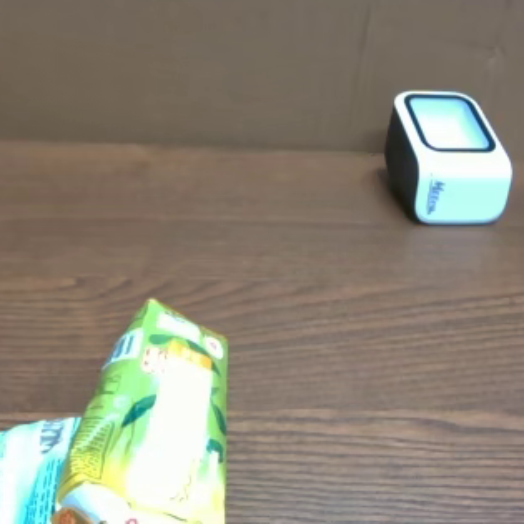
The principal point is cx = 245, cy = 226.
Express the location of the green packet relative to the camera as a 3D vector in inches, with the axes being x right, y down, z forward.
(-1.6, 4.1, 8.7)
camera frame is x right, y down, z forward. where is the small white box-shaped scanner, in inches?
(7.1, -2.6, 19.0)
